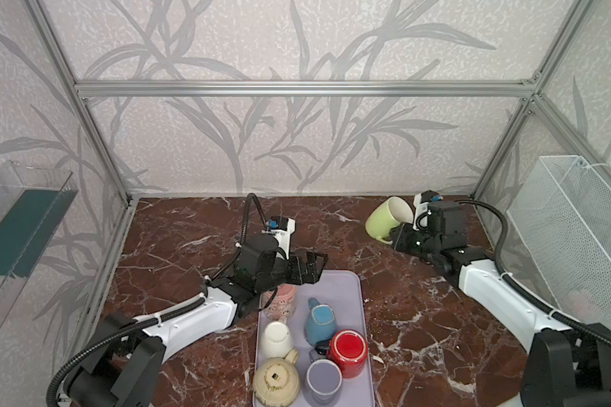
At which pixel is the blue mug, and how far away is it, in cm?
(321, 324), 83.6 cm
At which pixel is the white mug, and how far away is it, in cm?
(276, 338), 81.5 cm
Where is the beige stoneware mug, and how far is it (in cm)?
(276, 380), 77.1 cm
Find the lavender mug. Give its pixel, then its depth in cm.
(324, 377), 77.9 cm
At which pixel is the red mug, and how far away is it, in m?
(348, 348), 0.825 m
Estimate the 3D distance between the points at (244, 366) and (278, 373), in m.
0.133
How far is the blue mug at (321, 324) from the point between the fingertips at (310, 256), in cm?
15.7
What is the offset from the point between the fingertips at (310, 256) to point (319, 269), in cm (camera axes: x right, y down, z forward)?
1.4, 2.4, -6.8
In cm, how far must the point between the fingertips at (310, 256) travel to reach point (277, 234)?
12.4
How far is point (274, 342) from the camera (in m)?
0.809
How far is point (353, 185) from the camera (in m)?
1.265
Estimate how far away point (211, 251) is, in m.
1.099
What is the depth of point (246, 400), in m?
0.831
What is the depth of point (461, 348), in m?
0.916
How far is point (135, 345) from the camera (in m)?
0.493
